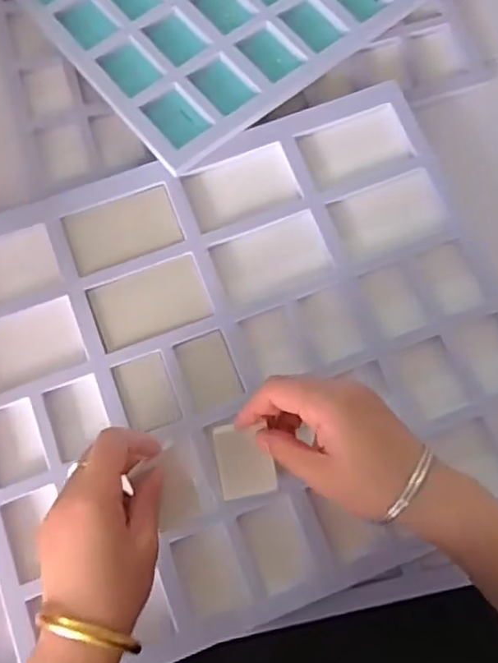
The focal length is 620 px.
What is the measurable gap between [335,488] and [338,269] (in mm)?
180

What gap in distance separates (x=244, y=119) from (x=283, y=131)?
37 millimetres

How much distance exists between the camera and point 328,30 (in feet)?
1.752

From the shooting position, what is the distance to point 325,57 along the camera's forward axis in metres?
0.521

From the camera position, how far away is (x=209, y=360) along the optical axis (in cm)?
47.8

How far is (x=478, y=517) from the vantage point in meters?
0.384

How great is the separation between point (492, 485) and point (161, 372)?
255mm

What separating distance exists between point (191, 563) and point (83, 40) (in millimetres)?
431

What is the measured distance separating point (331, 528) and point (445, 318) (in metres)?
0.180

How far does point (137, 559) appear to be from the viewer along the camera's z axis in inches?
14.70

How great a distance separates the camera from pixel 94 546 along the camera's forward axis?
0.361m

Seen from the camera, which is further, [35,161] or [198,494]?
[35,161]

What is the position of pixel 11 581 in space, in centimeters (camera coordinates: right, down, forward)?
(-16.4, 17.1, 43.6)

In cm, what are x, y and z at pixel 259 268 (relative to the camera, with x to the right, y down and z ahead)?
(0.8, -5.1, 49.3)

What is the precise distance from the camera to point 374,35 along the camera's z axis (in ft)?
1.780

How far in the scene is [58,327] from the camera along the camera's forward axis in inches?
18.53

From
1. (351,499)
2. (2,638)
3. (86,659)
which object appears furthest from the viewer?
(2,638)

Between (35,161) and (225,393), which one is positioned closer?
(225,393)

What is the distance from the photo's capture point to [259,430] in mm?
440

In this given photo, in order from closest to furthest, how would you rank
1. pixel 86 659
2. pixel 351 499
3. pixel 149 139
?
pixel 86 659
pixel 351 499
pixel 149 139

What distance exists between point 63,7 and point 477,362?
18.10 inches

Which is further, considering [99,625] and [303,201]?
[303,201]

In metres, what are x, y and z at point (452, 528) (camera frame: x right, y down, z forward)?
(0.118, 0.113, 0.388)
